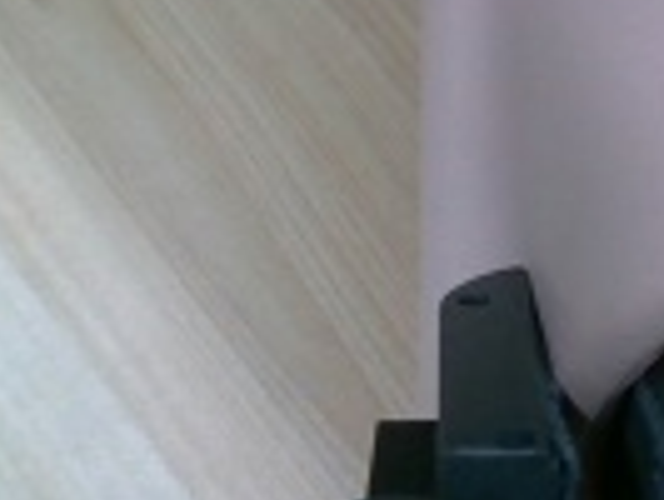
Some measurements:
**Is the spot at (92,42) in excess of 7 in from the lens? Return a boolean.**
True

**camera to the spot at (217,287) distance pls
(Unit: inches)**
9.7

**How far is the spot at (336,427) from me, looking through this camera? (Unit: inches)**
9.3

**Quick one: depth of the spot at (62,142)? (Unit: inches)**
10.3

